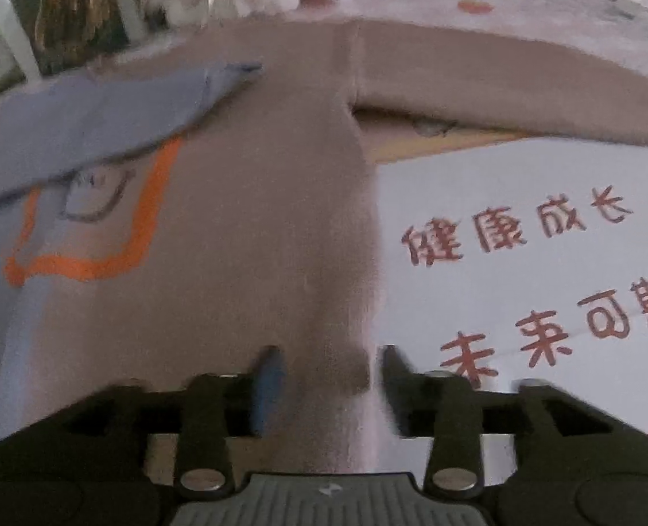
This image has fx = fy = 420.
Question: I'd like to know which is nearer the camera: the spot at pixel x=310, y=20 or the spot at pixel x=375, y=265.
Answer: The spot at pixel x=375, y=265.

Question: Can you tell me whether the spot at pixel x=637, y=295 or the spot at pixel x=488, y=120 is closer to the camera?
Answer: The spot at pixel x=637, y=295.

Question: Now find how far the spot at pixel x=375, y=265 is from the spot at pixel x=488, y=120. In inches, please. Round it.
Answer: 5 inches.

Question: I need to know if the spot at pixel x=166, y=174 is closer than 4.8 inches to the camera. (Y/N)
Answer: N.

